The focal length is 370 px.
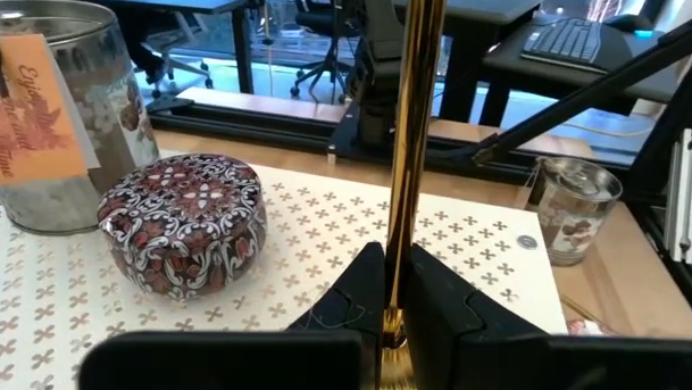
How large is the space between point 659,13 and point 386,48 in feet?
10.518

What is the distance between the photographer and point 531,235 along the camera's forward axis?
0.636ft

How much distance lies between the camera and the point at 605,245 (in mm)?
420

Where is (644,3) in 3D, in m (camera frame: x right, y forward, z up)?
(2.168, 2.581, 1.386)

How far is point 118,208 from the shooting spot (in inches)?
5.46

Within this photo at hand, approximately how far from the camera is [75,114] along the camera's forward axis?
0.142m

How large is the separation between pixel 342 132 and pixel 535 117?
0.869ft

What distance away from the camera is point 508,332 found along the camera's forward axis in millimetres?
57

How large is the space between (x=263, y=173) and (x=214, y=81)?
292.7 cm

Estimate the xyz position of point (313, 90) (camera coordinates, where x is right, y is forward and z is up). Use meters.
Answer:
(-0.251, 2.811, 0.799)

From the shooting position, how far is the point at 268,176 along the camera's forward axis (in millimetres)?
229

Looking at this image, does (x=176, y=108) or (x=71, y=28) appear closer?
(x=71, y=28)

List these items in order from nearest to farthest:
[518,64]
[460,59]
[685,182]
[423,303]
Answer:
[423,303], [685,182], [518,64], [460,59]

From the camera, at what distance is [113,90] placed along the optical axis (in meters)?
0.170

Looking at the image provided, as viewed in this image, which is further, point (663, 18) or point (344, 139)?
point (663, 18)

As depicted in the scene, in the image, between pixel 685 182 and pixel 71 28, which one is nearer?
pixel 71 28

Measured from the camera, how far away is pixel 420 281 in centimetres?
7.9

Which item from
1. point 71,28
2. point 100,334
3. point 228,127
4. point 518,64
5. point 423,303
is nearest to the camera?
point 423,303

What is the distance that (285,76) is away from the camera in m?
2.980

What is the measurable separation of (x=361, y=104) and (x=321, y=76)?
2.613 metres

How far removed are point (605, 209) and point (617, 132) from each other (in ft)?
1.365

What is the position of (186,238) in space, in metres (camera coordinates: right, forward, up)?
(-0.056, 0.130, -0.015)

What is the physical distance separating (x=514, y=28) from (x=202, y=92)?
0.728 metres
